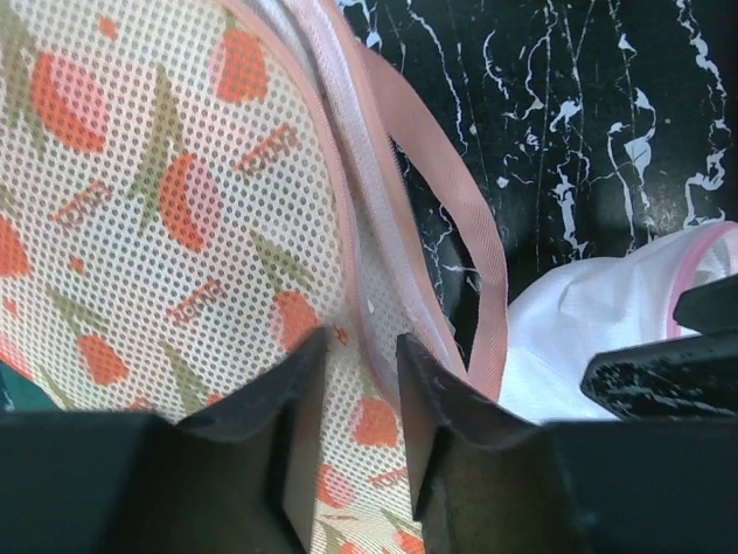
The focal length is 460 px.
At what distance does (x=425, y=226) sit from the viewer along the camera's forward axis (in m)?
0.285

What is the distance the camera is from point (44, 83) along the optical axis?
139mm

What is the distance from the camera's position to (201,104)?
0.455 ft

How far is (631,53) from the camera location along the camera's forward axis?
0.261m

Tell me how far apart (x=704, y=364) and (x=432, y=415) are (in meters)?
0.068

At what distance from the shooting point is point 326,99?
138mm

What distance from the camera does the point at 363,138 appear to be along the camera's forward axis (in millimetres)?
139

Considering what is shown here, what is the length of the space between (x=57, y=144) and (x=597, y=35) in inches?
10.96

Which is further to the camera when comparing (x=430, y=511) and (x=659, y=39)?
(x=659, y=39)

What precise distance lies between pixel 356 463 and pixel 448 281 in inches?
5.80

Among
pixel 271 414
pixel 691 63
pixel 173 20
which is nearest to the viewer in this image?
pixel 271 414

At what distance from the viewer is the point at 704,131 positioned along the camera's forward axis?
10.26 inches

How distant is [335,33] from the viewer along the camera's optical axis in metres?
0.135

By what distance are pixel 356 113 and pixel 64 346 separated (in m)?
0.133

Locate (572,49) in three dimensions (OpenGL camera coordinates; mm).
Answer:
(120, 133, -265)

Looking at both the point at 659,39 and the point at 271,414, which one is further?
the point at 659,39

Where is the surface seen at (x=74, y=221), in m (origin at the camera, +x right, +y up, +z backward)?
(-0.097, 0.018, -0.149)

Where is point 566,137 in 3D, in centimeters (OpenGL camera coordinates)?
(11.8, 8.3, -27.0)

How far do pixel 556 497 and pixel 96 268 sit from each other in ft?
0.519

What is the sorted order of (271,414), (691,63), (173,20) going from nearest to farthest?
1. (271,414)
2. (173,20)
3. (691,63)

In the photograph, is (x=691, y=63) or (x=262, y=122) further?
(x=691, y=63)

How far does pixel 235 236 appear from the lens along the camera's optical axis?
0.475ft

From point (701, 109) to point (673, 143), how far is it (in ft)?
0.076
